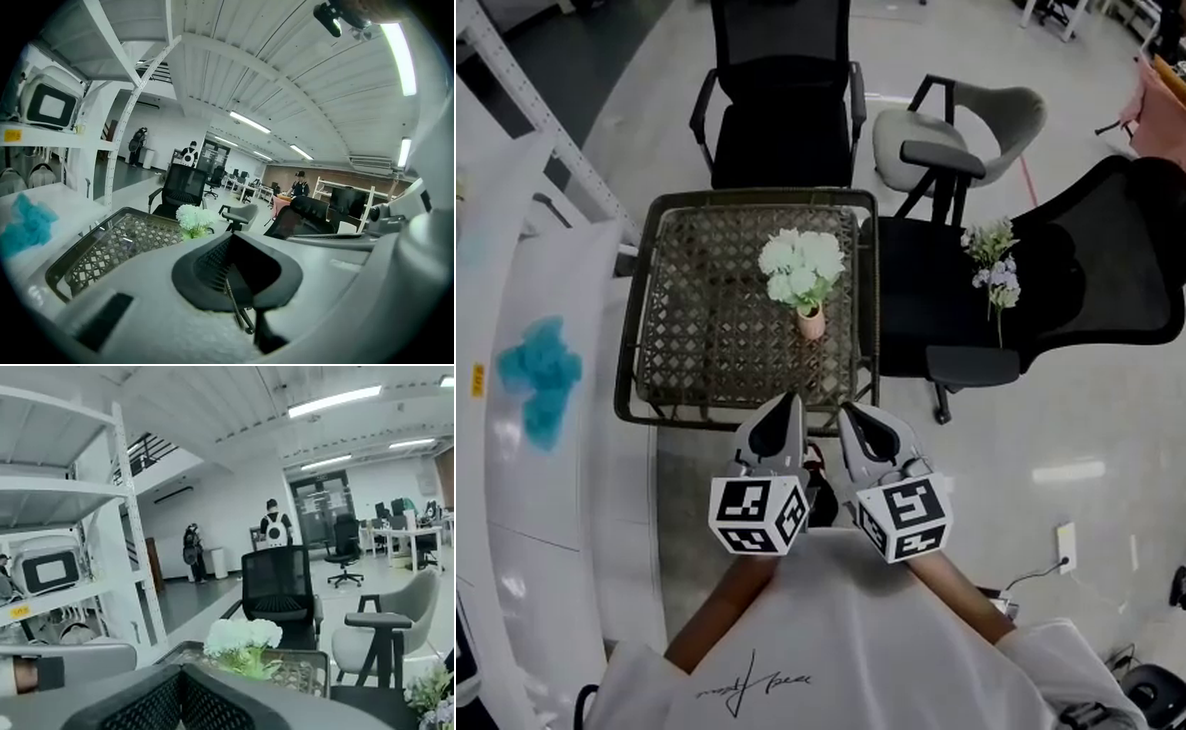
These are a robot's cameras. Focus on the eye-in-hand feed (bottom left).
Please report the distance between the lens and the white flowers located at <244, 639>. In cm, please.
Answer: 31.7 cm
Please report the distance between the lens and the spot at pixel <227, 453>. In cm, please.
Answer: 393.7 cm
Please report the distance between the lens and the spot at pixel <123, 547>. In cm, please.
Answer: 130.0 cm
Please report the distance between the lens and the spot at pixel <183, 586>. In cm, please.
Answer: 449.2 cm
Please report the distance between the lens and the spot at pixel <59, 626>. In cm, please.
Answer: 259.0 cm
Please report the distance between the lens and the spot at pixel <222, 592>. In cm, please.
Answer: 322.2 cm
